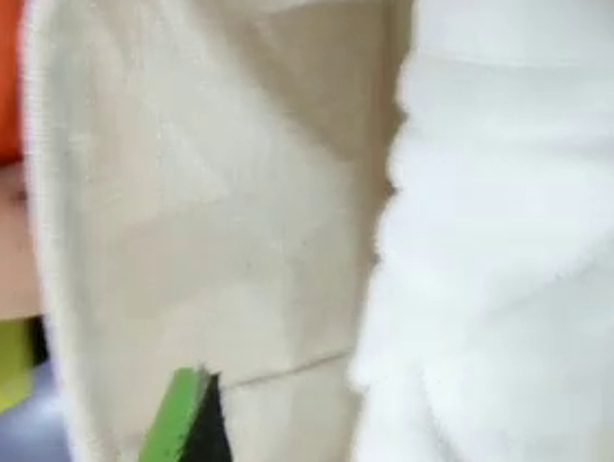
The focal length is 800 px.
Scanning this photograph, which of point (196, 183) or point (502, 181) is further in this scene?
point (196, 183)

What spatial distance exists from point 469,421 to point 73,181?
11.0 cm

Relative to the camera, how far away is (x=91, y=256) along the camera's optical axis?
0.604 ft

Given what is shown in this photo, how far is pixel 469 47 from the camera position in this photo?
6.32 inches

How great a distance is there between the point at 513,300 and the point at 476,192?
0.088 feet

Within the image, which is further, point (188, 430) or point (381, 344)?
point (381, 344)

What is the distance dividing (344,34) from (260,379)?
0.108 meters

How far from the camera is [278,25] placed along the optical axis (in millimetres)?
210

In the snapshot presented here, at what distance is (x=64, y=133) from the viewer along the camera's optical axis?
170 millimetres

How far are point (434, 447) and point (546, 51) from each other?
104 mm

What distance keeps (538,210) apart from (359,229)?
0.324 feet

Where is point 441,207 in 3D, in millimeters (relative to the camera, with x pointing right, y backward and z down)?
(30, -177, -5)

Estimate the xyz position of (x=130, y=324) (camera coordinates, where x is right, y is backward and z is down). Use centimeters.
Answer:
(-4.5, -19.9, 2.4)

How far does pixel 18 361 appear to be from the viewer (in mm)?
1666

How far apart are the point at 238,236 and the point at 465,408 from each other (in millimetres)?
77

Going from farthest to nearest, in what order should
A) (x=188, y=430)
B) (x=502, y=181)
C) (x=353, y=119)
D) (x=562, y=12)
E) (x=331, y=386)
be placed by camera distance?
(x=331, y=386) > (x=353, y=119) > (x=502, y=181) > (x=562, y=12) > (x=188, y=430)

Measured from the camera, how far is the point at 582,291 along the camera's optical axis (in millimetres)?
172

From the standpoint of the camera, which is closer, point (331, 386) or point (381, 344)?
point (381, 344)

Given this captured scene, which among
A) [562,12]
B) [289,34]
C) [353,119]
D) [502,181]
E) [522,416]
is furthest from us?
[353,119]

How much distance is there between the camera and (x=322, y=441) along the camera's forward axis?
0.273 meters

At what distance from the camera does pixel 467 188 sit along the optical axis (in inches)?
6.75

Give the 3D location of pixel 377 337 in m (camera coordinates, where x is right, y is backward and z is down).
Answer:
(0.018, -0.203, 0.027)

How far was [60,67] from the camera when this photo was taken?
0.533 feet
